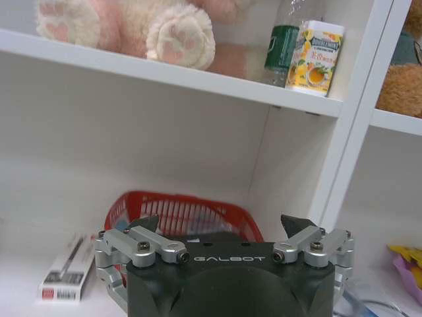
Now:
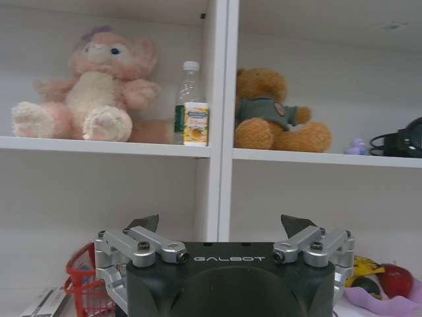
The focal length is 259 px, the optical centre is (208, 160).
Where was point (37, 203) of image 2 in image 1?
[66, 133]
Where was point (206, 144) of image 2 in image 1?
[325, 94]
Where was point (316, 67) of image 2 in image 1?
out of view
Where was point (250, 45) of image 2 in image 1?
out of view
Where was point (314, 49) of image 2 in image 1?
out of view
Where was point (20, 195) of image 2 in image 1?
[45, 120]
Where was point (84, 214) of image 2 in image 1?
[122, 155]
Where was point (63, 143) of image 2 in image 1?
[118, 61]
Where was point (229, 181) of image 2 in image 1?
[355, 158]
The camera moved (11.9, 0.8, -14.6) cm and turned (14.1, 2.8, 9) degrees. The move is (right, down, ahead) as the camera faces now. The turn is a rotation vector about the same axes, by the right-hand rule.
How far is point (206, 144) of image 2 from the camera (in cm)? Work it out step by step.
Same point in image 1: (325, 94)
Lens distortion: small
Corrected for the turn = (325, 94) rotated by (-14.1, -2.8, -9) degrees = (300, 144)
Shift in x = 300 - 206 = 94 px
Pixels from centre = 300 - 208 = 92 px
Depth = (focal length * move right - pixels from centre * move ahead) / shift = (259 * 11.9 - 92 * (-14.6)) / 94 = (3082.1 - (-1343.2)) / 94 = 4425.3 / 94 = 47.1 cm
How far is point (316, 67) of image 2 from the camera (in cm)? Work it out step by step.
Same point in image 1: out of view, so can't triangulate
Estimated depth ≈ 71.8 cm
